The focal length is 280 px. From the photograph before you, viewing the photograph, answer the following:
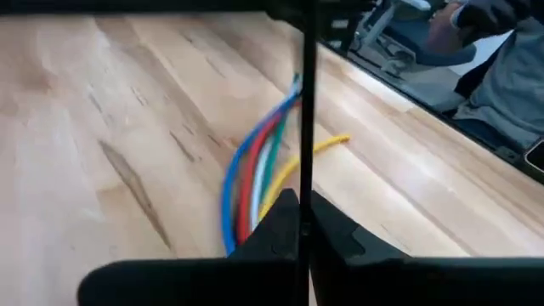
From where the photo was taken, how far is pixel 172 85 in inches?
9.68

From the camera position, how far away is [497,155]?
258 millimetres

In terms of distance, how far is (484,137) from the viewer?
536 millimetres

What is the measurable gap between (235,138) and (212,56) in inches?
5.50

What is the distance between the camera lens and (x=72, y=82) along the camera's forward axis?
22.2cm

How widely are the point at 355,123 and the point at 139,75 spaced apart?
0.662 feet

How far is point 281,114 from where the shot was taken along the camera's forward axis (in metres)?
0.23

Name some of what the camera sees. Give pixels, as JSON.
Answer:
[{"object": "zip tie", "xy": [297, 98]}]

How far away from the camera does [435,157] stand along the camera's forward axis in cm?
23.7

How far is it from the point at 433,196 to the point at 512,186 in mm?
85

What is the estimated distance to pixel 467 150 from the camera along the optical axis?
0.834ft

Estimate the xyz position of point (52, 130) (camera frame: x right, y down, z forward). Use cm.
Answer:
(-14.8, -1.7, 18.1)

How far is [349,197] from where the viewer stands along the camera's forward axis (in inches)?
7.37

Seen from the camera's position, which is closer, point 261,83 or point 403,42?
point 261,83

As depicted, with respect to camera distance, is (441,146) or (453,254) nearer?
(453,254)

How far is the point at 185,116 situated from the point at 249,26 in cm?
23.8

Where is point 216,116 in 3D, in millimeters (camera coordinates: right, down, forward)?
(-47, -32, 224)

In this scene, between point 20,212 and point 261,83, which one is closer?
point 20,212
